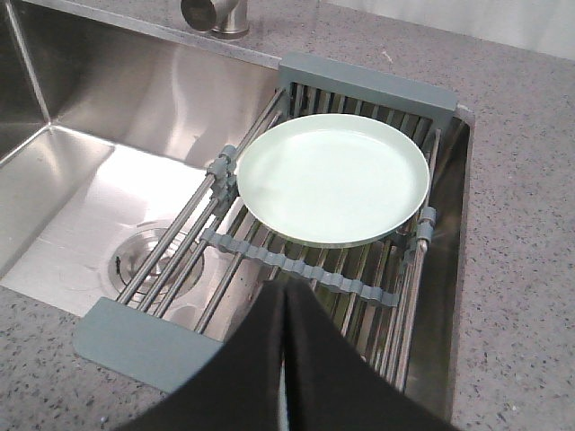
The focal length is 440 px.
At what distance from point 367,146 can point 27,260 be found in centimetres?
38.8

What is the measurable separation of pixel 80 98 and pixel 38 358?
17.64 inches

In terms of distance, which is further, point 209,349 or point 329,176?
point 329,176

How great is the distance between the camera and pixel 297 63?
47.7 centimetres

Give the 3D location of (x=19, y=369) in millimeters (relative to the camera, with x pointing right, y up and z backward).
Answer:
(-145, -91, -244)

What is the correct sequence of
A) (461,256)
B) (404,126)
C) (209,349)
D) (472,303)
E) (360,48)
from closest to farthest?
(209,349)
(472,303)
(461,256)
(404,126)
(360,48)

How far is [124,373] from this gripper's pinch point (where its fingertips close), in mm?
145

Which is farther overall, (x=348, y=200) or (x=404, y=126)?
(x=404, y=126)

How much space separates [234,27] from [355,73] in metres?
0.146

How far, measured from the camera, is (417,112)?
17.82 inches

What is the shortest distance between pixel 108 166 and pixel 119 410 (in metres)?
0.434

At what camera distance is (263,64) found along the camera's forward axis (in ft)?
1.609

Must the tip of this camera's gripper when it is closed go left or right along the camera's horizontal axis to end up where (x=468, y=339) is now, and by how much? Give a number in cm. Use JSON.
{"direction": "right", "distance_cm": 10.7}

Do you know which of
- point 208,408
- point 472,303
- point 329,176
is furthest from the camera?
point 329,176

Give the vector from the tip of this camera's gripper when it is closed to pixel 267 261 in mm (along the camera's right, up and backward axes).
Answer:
(-14, -14, -206)

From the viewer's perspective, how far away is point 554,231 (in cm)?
33.2

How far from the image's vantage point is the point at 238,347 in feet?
0.271

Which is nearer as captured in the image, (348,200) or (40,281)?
(348,200)

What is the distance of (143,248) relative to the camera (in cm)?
51.8

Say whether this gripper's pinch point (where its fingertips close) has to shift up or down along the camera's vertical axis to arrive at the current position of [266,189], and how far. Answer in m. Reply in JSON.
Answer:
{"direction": "up", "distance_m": 0.042}

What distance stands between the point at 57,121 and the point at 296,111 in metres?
0.370

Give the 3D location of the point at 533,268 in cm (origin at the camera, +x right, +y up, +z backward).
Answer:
(16.7, -4.6, -30.5)

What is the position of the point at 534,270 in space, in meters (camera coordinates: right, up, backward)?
(0.167, -0.047, -0.304)

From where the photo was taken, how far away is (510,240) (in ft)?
1.059

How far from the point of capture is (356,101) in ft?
1.553

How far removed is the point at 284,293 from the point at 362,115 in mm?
401

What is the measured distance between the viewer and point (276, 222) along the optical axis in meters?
0.386
